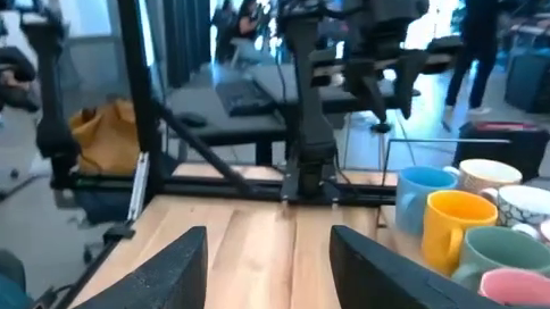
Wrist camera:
From where the camera stands, is point (x=380, y=100) or point (x=250, y=142) closer?
Answer: Point (x=380, y=100).
From where the camera stands, is point (x=416, y=231) or point (x=207, y=11) closer?
Answer: Point (x=416, y=231).
From where the camera stands, is point (x=513, y=208) or point (x=193, y=174) closer?
Answer: Point (x=513, y=208).
What is the true 3D distance from point (x=193, y=174) to point (x=513, y=208)? I need it in cm.
Answer: 66.6 cm.
